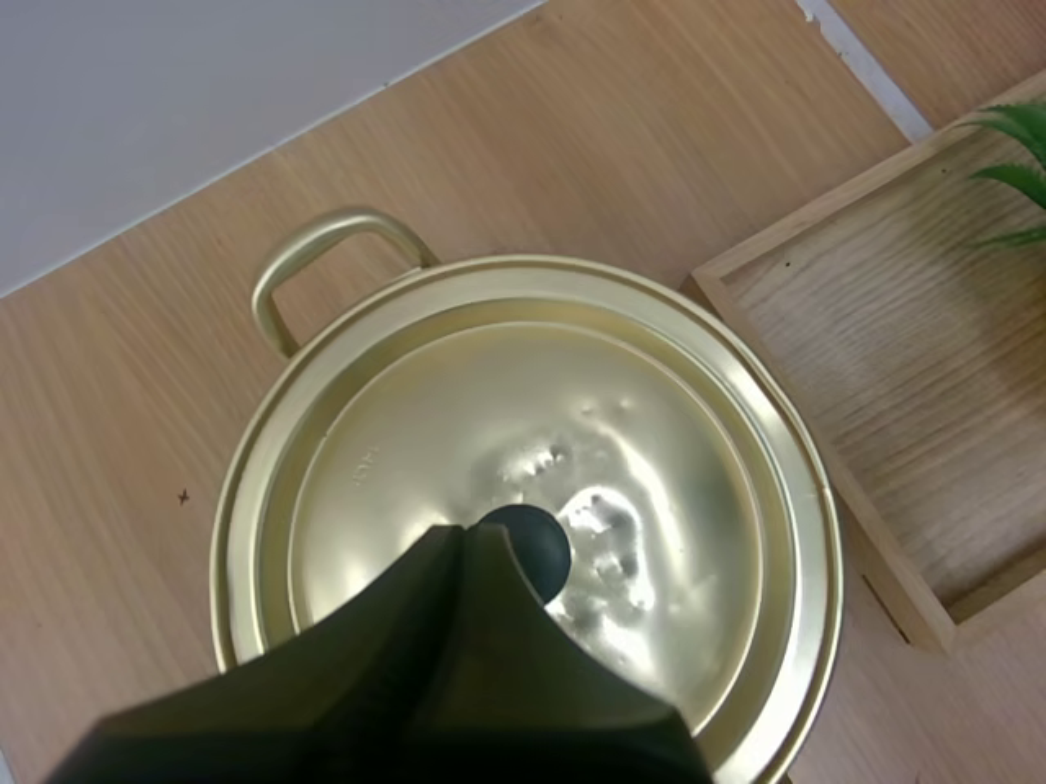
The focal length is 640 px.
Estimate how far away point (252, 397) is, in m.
0.26
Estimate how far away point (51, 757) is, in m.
0.23
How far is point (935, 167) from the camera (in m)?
0.26
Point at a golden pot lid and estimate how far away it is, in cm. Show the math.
Pixel: (564, 387)
Edges: (248, 428), (839, 564)
Size in pixels = sqrt((839 - 248)**2 + (564 - 428)**2) = 606 px
Actual size ~ 16.7 cm
Distance = focal length * actual size / size in pixels = 640 * 16.7 / 606 = 17.6 cm
